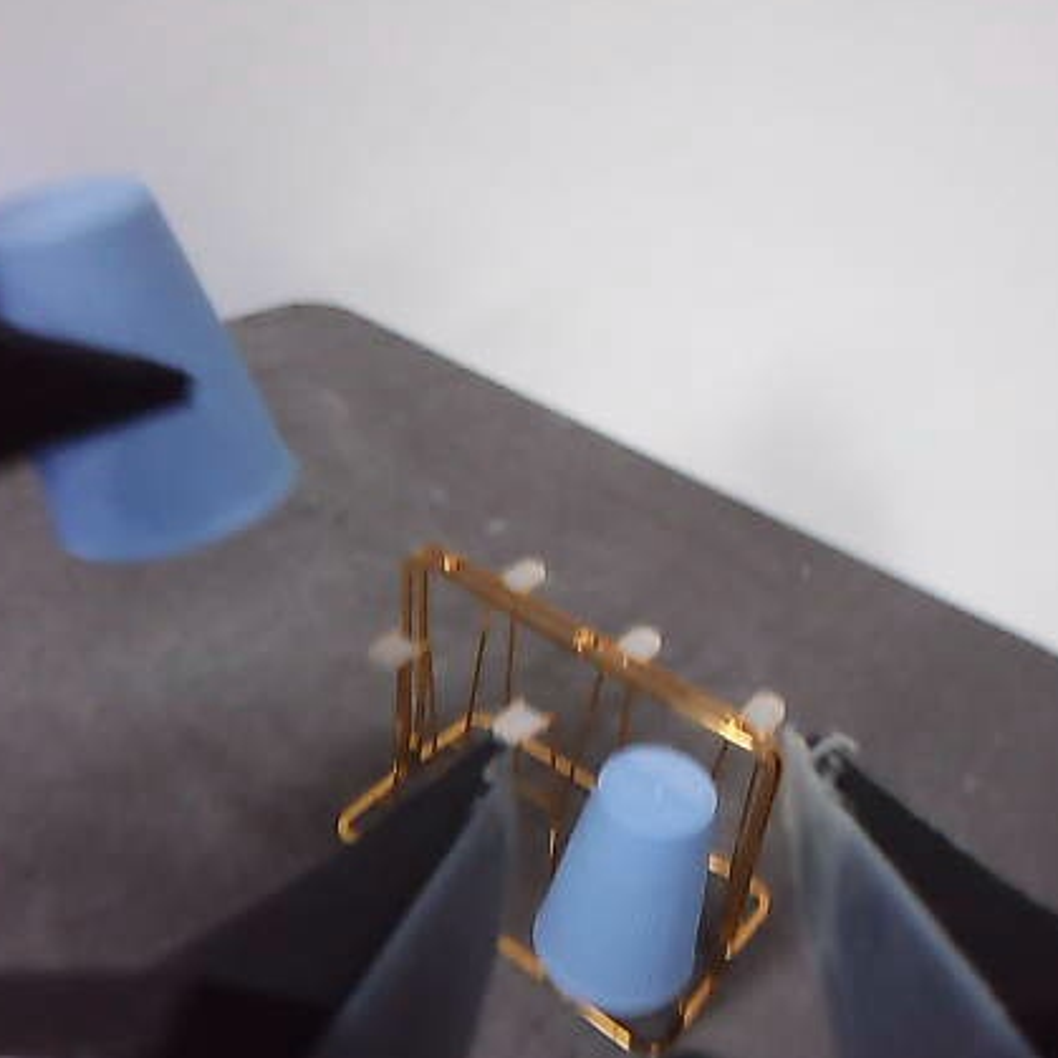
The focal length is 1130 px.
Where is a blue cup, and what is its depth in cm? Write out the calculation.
Pixel: (82, 261)
Opposite edges: (77, 180), (192, 549)
Size in pixels = √((192 - 77)² + (549 - 180)²) = 387 px
Physical size ≈ 12.5 cm
Distance from the camera = focal length × physical size / size in pixels = 1130 × 12.5 / 387 = 36.5 cm
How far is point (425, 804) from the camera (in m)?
0.108
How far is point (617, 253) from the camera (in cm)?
97.3
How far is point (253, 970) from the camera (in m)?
0.079
